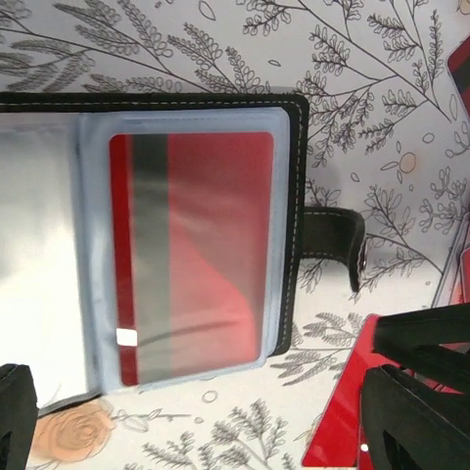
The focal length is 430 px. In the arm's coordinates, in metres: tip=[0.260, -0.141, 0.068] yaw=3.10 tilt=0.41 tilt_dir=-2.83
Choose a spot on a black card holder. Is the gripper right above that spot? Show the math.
Black card holder: pixel (324, 230)
Spot straight below the gripper: (143, 298)
Gap right in the picture ≈ 0.079 m
Gap up in the picture ≈ 0.010 m
Picture right, in the arm's axes = (cos(yaw), sin(yaw)) = (cos(3.10), sin(3.10)) = (-0.999, 0.042)
Picture up, in the arm's axes = (-sin(yaw), cos(yaw)) = (-0.042, -0.999)
Move = gap right × picture right + gap up × picture up = 0.079 × (-0.999, 0.042) + 0.010 × (-0.042, -0.999) = (-0.079, -0.007) m
Goal = tip + move = (0.260, -0.141) + (-0.079, -0.007) = (0.181, -0.148) m
Distance to move = √((-0.079)² + (-0.007)²) = 0.079 m
Lined up (within 0.02 m)? 0.079 ≥ 0.02, so no
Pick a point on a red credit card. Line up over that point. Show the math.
Red credit card: pixel (469, 66)
Spot straight below the gripper: (143, 298)
Gap right in the picture ≈ 0.146 m
Gap up in the picture ≈ 0.074 m
Picture right, in the arm's axes = (cos(yaw), sin(yaw)) = (cos(3.10), sin(3.10)) = (-0.999, 0.042)
Picture up, in the arm's axes = (-sin(yaw), cos(yaw)) = (-0.042, -0.999)
Move = gap right × picture right + gap up × picture up = 0.146 × (-0.999, 0.042) + 0.074 × (-0.042, -0.999) = (-0.149, -0.068) m
Goal = tip + move = (0.260, -0.141) + (-0.149, -0.068) = (0.111, -0.209) m
Distance to move = √((-0.149)² + (-0.068)²) = 0.164 m
Lined up before the move (within 0.02 m)? 0.164 ≥ 0.02, so no
